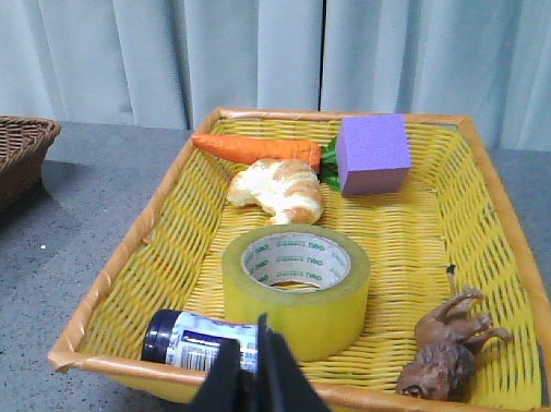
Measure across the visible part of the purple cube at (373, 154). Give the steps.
Actual size ≈ 7.8 cm
Edge pixels: (370, 116), (377, 193)
Size in the image = √((377 − 370)² + (193 − 116)²) = 77 px
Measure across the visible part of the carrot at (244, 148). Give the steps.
Actual size ≈ 13.3 cm
Edge pixels: (194, 144), (320, 155)
Size in the image = √((320 − 194)² + (155 − 144)²) = 126 px
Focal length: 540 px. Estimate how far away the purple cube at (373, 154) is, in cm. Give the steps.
Depth = focal length × actual size ÷ size in the image = 540 × 7.8 ÷ 77 = 54.7 cm
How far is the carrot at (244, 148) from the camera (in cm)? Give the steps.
Depth = focal length × actual size ÷ size in the image = 540 × 13.3 ÷ 126 = 57.0 cm
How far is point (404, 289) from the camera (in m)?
0.445
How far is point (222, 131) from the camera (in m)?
0.597
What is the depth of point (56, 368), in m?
0.306
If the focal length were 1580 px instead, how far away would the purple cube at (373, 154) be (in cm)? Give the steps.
Depth = focal length × actual size ÷ size in the image = 1580 × 7.8 ÷ 77 = 160.1 cm
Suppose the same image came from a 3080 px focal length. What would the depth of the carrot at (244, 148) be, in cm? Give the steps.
Depth = focal length × actual size ÷ size in the image = 3080 × 13.3 ÷ 126 = 325.1 cm
